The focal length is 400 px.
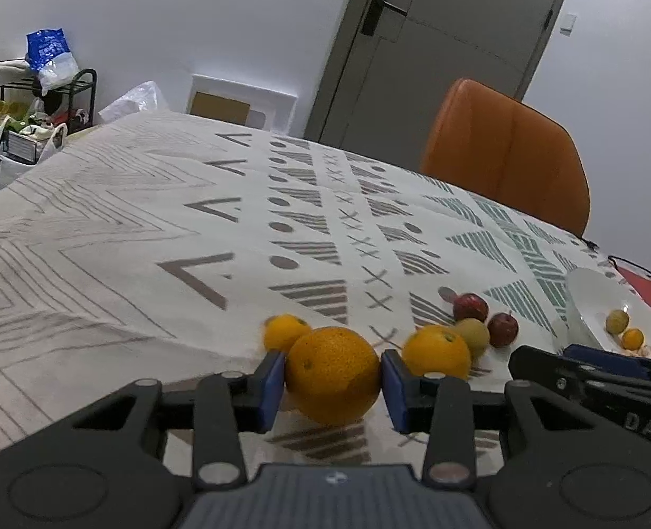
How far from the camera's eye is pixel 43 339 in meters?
0.15

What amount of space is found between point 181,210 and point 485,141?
66.3 centimetres

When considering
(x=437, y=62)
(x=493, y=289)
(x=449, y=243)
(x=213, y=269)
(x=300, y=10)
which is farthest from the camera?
(x=437, y=62)

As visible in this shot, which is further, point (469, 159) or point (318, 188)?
point (469, 159)

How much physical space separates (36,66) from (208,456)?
5.980 feet

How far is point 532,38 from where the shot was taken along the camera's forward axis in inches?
54.72

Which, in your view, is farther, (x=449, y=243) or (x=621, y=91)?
(x=621, y=91)

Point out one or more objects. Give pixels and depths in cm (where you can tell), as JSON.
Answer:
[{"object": "small tangerine", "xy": [284, 330], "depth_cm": 18.6}, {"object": "yellow-green fruit", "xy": [473, 335]}, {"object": "patterned tablecloth", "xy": [75, 240], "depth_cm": 20.6}, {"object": "large orange", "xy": [332, 375], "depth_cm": 13.3}]

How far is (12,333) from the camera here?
0.467 feet

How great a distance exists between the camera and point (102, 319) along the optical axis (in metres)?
0.17

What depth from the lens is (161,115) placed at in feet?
1.39

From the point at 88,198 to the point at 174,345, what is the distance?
5.76 inches

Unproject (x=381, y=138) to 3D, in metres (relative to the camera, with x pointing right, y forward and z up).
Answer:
(0.246, 1.670, 0.558)

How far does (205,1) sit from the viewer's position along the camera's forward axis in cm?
128.9

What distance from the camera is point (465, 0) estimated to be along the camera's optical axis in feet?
4.30

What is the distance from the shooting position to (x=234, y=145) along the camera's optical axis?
15.81 inches

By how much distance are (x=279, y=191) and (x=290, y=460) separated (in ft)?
0.79

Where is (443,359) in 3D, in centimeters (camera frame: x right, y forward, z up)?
(5.9, 18.7, -4.8)
